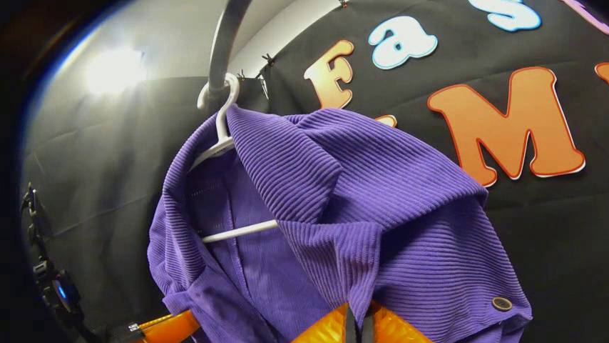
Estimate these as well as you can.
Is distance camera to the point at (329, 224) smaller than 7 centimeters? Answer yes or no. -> No
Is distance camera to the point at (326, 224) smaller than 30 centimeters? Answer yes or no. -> Yes
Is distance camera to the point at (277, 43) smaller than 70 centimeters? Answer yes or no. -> No
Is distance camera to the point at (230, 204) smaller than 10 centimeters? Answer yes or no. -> No
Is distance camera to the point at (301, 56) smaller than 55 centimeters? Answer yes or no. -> No
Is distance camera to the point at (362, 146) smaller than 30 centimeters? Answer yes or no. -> Yes
